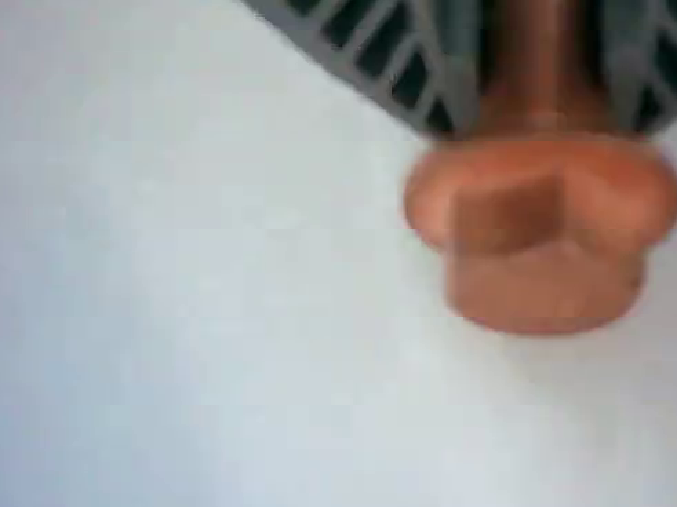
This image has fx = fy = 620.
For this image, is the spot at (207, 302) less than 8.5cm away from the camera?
no
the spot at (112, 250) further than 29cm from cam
no
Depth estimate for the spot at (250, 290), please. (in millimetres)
138mm
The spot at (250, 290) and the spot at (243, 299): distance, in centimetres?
0.3cm
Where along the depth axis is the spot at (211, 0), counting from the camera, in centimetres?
11.8cm
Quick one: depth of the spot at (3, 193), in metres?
0.135m
